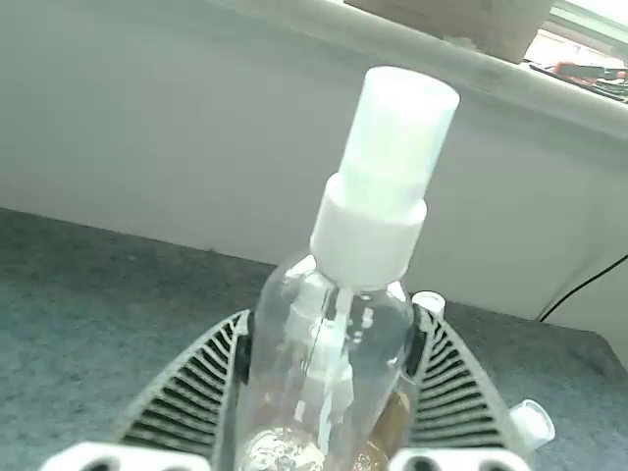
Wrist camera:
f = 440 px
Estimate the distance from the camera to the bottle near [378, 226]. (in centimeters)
8.7 centimetres

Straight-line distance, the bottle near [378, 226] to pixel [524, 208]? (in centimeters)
43.8 centimetres

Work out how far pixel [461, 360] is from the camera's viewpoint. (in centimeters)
10.0 centimetres

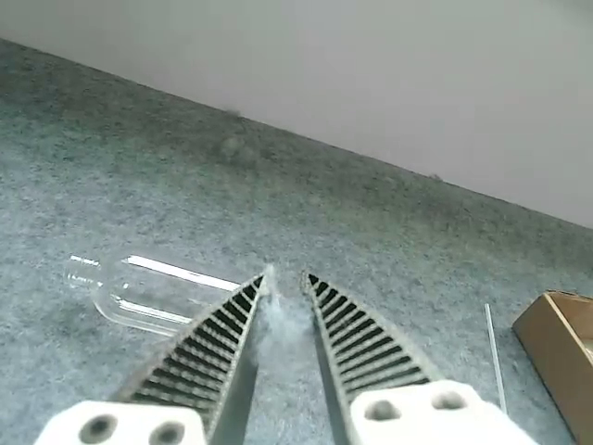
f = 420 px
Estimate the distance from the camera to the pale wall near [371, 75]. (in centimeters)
42.4 centimetres

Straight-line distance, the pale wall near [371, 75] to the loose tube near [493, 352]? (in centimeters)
27.9 centimetres

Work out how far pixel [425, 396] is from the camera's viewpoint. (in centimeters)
7.8 centimetres

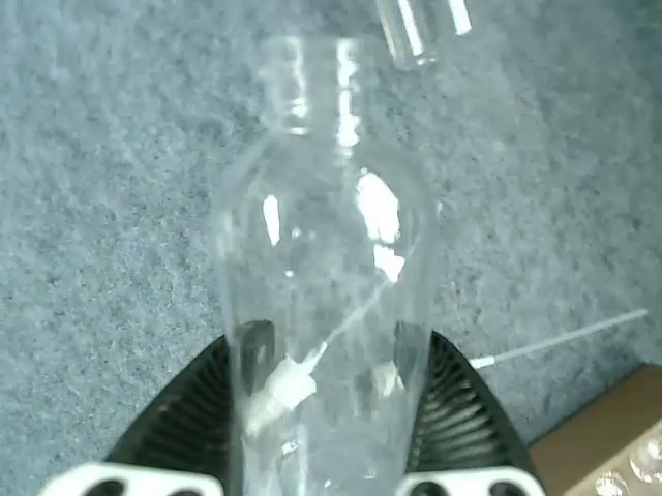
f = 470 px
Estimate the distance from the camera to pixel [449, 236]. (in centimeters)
24.1 centimetres

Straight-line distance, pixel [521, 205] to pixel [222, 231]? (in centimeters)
15.5 centimetres

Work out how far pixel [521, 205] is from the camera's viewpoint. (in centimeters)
24.8 centimetres

